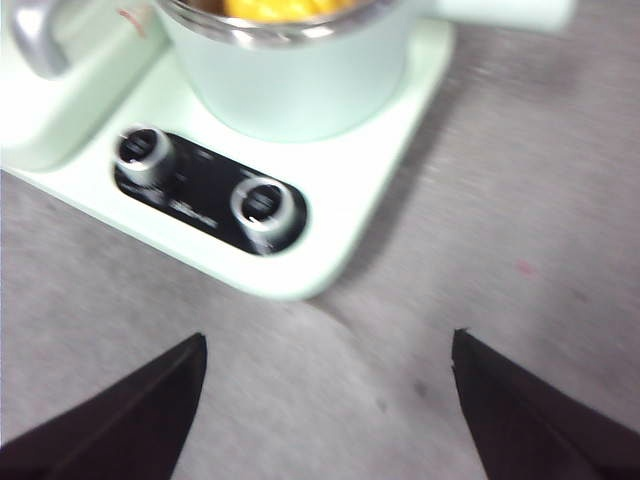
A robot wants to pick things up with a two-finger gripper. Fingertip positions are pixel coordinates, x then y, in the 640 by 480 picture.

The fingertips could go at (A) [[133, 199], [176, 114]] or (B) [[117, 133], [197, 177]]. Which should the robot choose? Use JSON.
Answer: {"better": "B", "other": "blocked"}

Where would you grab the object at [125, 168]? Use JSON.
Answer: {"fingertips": [[111, 185], [188, 138]]}

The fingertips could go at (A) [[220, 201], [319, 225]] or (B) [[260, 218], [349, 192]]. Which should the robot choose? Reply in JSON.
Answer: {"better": "A", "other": "finger_hits_object"}

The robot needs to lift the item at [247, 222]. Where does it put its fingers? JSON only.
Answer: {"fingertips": [[222, 233], [311, 202]]}

